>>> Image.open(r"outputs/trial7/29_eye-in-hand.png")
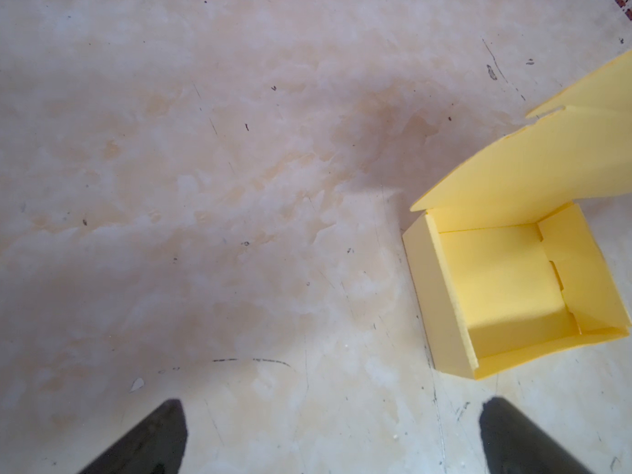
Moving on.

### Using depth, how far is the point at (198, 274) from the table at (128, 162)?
They're about 93 millimeters apart.

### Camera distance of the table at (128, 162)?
Maybe 229 millimeters.

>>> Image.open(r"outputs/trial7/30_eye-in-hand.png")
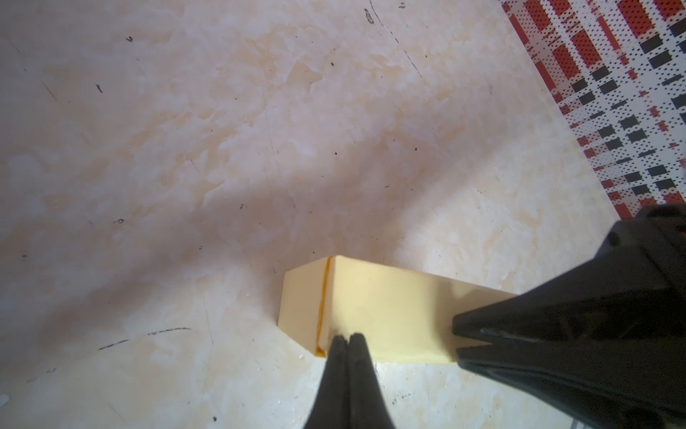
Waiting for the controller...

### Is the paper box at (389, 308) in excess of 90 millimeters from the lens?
Yes.

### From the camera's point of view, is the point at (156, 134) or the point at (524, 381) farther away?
The point at (156, 134), by depth.

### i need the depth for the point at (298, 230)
I'd say 216 millimeters.

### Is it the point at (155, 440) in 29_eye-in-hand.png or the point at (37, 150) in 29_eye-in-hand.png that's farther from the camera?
It's the point at (37, 150) in 29_eye-in-hand.png.

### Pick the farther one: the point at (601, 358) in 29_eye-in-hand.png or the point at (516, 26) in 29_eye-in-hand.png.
The more distant is the point at (516, 26) in 29_eye-in-hand.png.

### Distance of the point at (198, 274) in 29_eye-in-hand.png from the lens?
Its depth is about 211 millimeters.

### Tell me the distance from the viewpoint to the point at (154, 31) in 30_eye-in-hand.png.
202 millimeters.

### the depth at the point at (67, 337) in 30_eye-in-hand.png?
Roughly 143 millimeters from the viewpoint.

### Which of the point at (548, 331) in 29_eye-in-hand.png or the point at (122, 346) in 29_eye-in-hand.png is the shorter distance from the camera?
The point at (122, 346) in 29_eye-in-hand.png, it seems.

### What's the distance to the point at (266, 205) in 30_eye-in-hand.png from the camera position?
The camera is 209 millimeters from the point at (266, 205) in 30_eye-in-hand.png.

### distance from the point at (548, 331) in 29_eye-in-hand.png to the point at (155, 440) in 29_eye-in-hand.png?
roughly 294 millimeters

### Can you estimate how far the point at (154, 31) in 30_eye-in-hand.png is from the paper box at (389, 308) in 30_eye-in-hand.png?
The distance is about 273 millimeters.

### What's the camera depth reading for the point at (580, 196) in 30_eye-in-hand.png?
Estimated at 457 millimeters.

